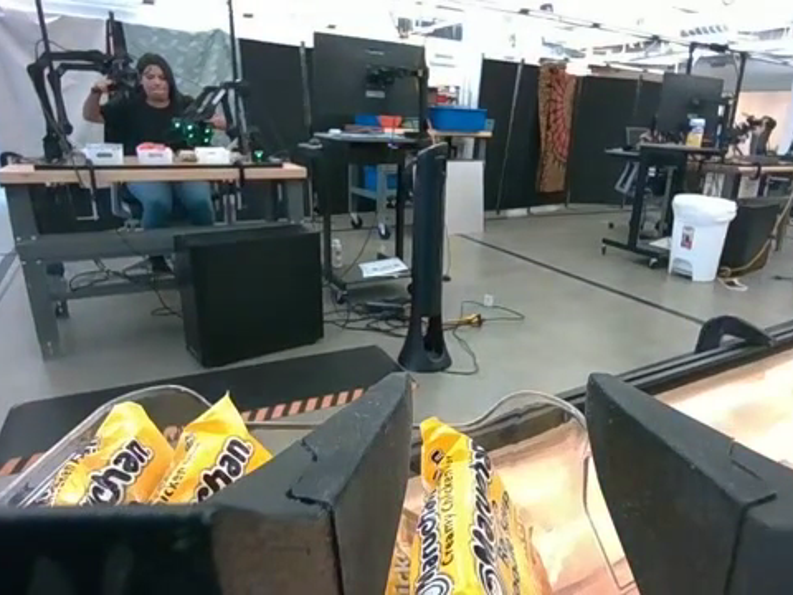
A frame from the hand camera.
If I'm looking through this camera, how far away is the yellow chicken-flavour packet at pixel <222, 453> (millimeters)? Digits only.
=> 259
How far up or down in the gripper frame must the TCP shift to be aligned with the yellow chicken-flavour packet at pixel <222, 453> (millimeters)? Digits only. Count down as positive.
=> +102
how much do we shift the wrist sideways to center the fingers on the yellow chicken-flavour packet at pixel <222, 453>
Give it in millimeters. Digits only. Count left as positive.
=> +122
